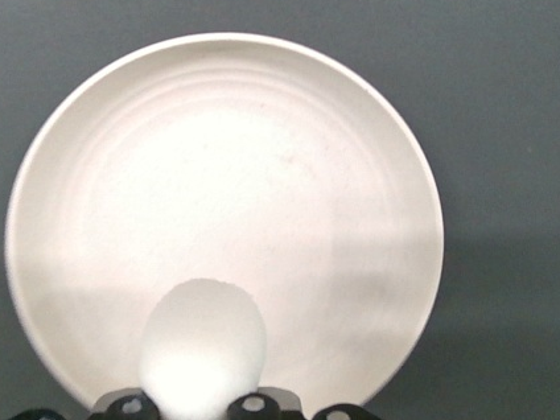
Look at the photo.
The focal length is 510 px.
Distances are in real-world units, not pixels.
(1) what is distance between the spot at [456, 246] and the spot at [175, 278]
Solution: 14.5 centimetres
(2) How far off is the spot at [247, 50] from the plate near [225, 204]?
Solution: 7.4 centimetres
(3) Range to the spot at [251, 157]?
Solution: 24.7 centimetres
